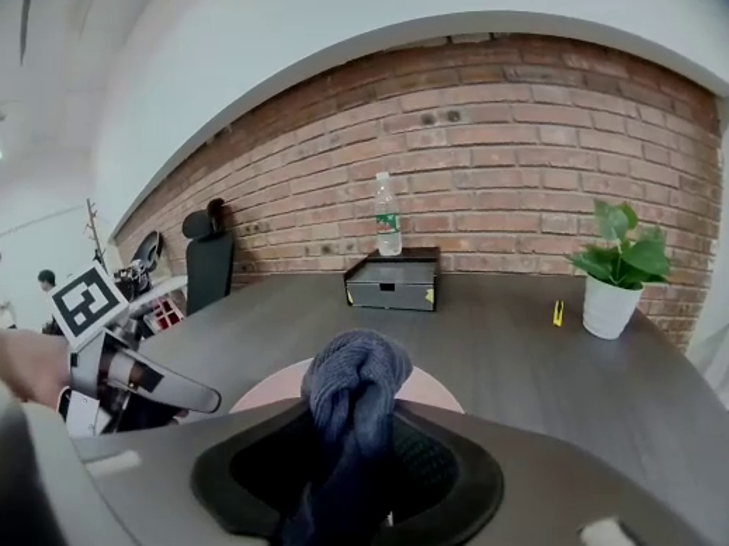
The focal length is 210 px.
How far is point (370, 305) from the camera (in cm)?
47.1
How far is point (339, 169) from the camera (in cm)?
61.9
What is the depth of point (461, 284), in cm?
51.5
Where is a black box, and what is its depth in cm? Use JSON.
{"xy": [403, 280], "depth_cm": 42.9}
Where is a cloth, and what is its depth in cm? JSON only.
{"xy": [354, 381], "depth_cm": 8.6}
